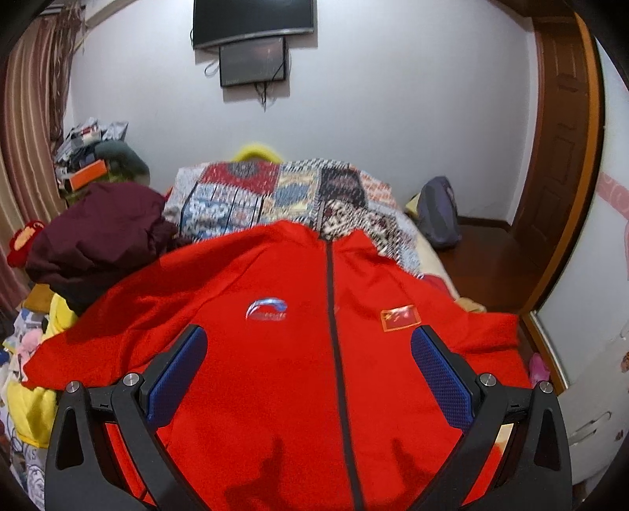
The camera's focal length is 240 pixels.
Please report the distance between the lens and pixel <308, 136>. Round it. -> 134 cm
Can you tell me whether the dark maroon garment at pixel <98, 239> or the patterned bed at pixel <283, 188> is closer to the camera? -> The dark maroon garment
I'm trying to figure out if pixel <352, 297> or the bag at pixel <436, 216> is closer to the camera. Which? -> Pixel <352, 297>
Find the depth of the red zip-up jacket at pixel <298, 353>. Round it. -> 28 cm
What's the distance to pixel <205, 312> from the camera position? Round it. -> 33 cm
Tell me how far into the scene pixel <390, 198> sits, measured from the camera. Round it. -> 75 cm
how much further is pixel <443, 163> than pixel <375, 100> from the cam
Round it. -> 20 cm
